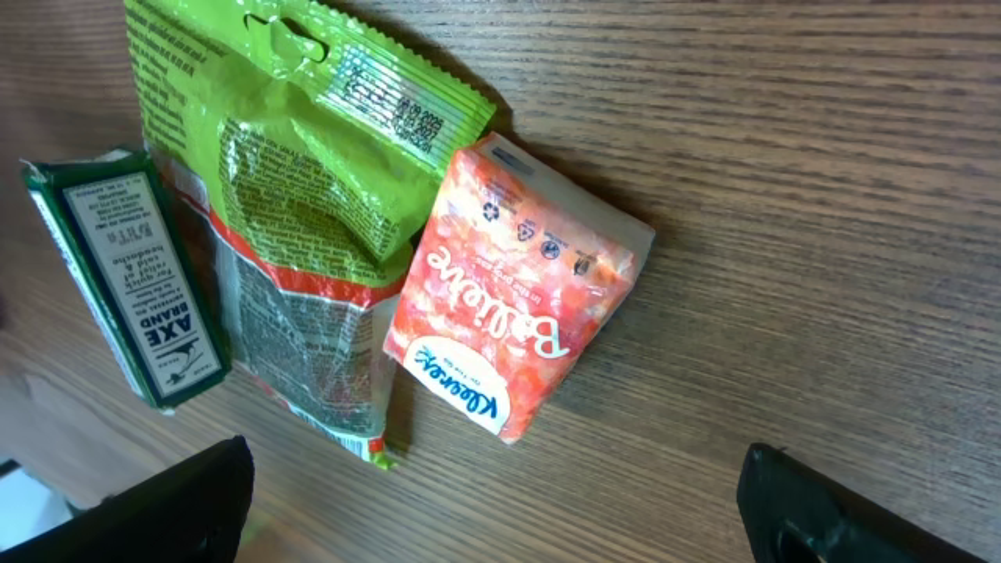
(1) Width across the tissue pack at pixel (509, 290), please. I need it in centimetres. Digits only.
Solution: 5
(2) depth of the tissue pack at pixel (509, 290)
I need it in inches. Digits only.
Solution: 5
